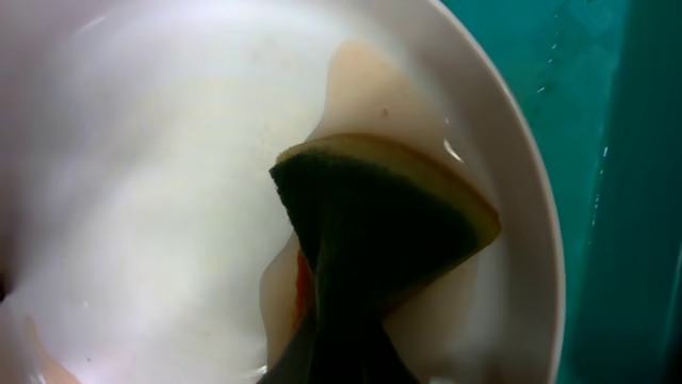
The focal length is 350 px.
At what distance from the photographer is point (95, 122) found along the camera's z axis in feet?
0.37

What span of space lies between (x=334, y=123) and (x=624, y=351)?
94 millimetres

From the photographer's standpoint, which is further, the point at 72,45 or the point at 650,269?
the point at 72,45

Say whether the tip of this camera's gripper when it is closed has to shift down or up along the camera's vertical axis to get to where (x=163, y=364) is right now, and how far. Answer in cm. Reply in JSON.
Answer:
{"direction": "down", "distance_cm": 2.3}

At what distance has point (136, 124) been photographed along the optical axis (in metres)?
0.11

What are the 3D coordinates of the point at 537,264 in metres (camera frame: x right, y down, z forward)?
(0.051, 0.019, 0.088)

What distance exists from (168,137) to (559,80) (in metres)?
0.11

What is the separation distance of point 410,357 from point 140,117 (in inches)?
4.38

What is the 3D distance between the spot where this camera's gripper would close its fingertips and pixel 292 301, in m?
0.02

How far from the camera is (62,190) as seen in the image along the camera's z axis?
0.12 m

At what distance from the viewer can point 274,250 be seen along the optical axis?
105 mm

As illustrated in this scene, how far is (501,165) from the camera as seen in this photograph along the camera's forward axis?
3.54 inches

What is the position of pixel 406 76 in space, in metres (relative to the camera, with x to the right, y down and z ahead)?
(0.019, -0.031, 0.095)

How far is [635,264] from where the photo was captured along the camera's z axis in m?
0.08

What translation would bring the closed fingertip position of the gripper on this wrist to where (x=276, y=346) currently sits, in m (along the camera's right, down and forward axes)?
(-0.019, 0.013, 0.012)

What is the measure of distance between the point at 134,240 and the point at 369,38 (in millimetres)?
98

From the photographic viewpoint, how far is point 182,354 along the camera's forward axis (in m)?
0.11

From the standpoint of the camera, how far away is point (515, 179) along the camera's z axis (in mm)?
89

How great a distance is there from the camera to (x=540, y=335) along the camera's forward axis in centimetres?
9.0

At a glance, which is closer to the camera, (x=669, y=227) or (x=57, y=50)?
(x=669, y=227)

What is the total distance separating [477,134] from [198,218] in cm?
8.6

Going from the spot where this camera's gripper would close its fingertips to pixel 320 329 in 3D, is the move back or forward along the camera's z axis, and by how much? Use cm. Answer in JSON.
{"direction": "back", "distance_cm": 2.1}

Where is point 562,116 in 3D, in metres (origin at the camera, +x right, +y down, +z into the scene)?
(0.059, -0.019, 0.090)

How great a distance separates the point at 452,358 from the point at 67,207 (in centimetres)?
13.4
